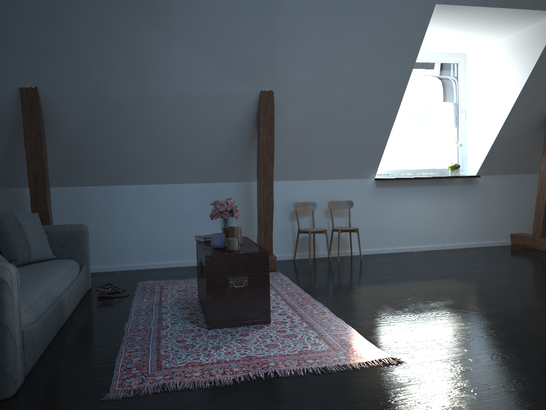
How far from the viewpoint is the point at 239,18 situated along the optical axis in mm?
4221

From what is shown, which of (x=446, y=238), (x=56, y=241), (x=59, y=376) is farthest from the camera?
(x=446, y=238)

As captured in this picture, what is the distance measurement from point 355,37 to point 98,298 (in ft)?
11.0

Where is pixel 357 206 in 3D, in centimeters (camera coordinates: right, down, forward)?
(105, 2, 589)

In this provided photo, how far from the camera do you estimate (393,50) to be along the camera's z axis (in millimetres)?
4737

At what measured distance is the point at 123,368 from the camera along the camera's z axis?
2.46 metres

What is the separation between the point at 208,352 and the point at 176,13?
2.90m

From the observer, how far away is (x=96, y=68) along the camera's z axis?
4.29m

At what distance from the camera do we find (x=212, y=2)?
13.4 ft

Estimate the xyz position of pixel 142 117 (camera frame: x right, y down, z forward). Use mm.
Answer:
(-1301, -875, 4719)

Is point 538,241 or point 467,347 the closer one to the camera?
point 467,347

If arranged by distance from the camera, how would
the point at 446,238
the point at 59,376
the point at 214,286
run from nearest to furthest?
the point at 59,376 < the point at 214,286 < the point at 446,238

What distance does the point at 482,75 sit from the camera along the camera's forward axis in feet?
19.8

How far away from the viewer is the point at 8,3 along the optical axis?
149 inches

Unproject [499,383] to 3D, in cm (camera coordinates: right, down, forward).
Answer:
(105, 82, 219)

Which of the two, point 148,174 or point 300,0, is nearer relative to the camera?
point 300,0

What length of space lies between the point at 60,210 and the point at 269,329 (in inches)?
125

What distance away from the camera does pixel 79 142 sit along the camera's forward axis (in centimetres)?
479

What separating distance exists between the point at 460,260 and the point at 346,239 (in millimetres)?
1337

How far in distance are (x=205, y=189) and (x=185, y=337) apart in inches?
107

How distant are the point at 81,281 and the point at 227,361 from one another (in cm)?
199

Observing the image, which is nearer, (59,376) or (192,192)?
(59,376)

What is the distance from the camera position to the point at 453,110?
71.1ft
